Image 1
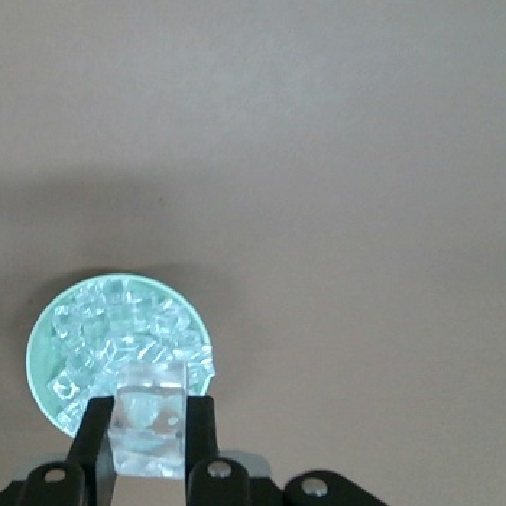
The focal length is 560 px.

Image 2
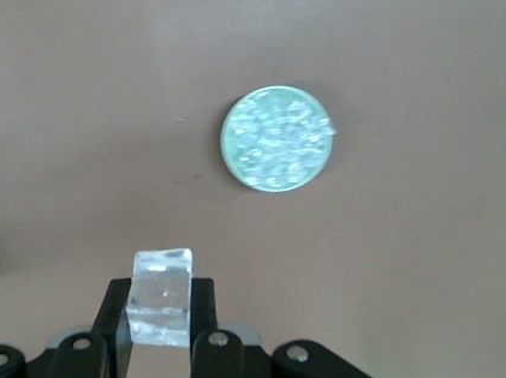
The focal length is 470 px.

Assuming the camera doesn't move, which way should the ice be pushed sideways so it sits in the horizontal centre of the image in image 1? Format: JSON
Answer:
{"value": "right"}
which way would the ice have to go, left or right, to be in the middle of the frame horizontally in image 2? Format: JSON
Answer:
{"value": "right"}
